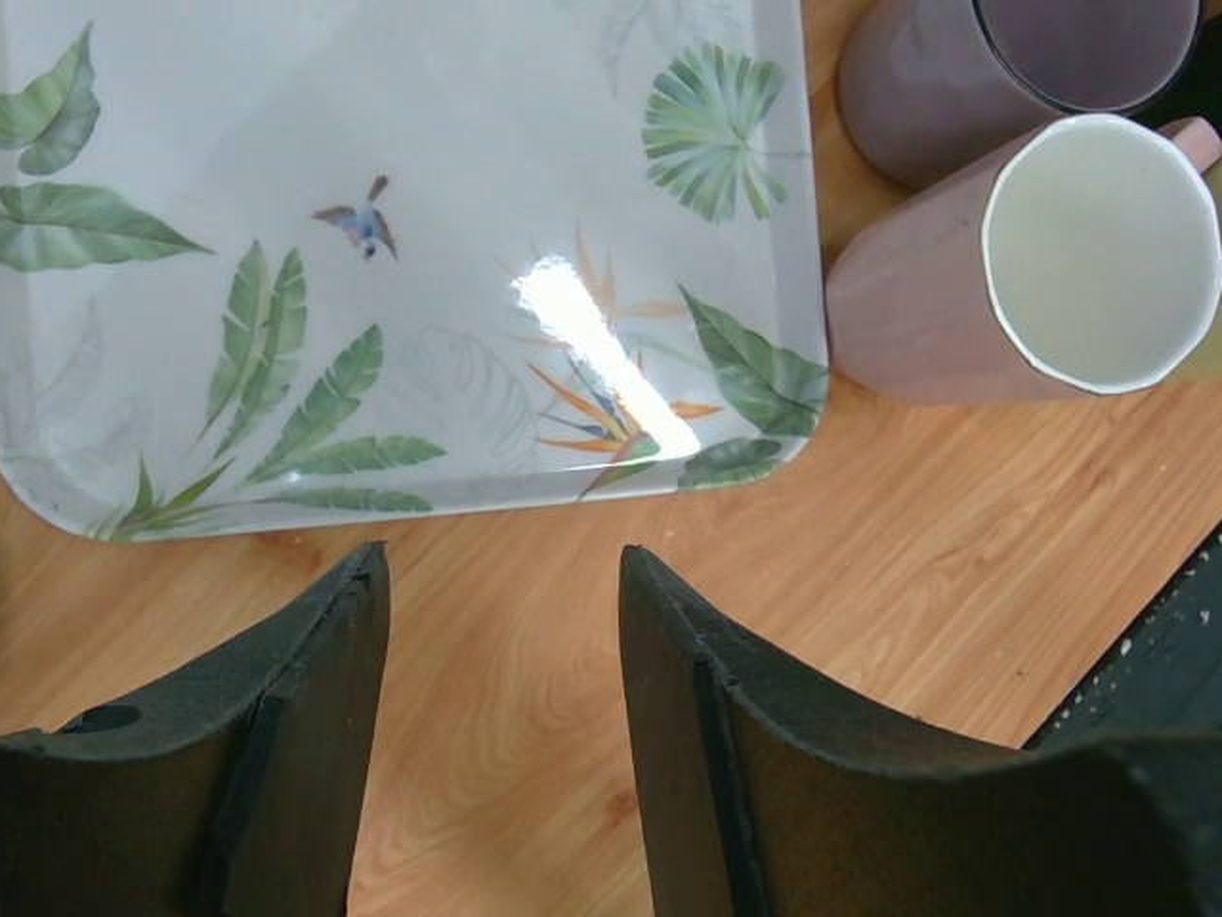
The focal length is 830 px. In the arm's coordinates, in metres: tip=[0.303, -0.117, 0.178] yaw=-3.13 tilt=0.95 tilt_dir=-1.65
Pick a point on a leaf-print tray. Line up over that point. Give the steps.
Leaf-print tray: pixel (396, 249)
Where the gripper would land: (442, 532)
Error right in the image ≈ -0.020 m
Error up in the image ≈ 0.106 m
Image right, in the arm's axes = (cos(yaw), sin(yaw)) = (cos(-3.13), sin(-3.13)) = (-1.000, -0.012)
Image up, in the arm's axes = (-sin(yaw), cos(yaw)) = (0.012, -1.000)
Move = error right · image right + error up · image up = -0.020 · (-1.000, -0.012) + 0.106 · (0.012, -1.000) = (0.021, -0.106) m
New position = tip + move = (0.303, -0.117) + (0.021, -0.106) = (0.324, -0.223) m
Length of the move = √(0.021² + (-0.106)²) = 0.108 m
Already lined up (within 0.02 m)? 0.108 ≥ 0.02, so no
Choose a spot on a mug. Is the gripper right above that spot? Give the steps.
Mug: pixel (1026, 291)
Where the gripper would land: (442, 532)
Error right in the image ≈ 0.192 m
Error up in the image ≈ 0.086 m
Image right, in the arm's axes = (cos(yaw), sin(yaw)) = (cos(-3.13), sin(-3.13)) = (-1.000, -0.012)
Image up, in the arm's axes = (-sin(yaw), cos(yaw)) = (0.012, -1.000)
Move = error right · image right + error up · image up = 0.192 · (-1.000, -0.012) + 0.086 · (0.012, -1.000) = (-0.191, -0.088) m
New position = tip + move = (0.303, -0.117) + (-0.191, -0.088) = (0.112, -0.205) m
Length of the move = √((-0.191)² + (-0.088)²) = 0.210 m
Lined up (within 0.02 m)? 0.210 ≥ 0.02, so no
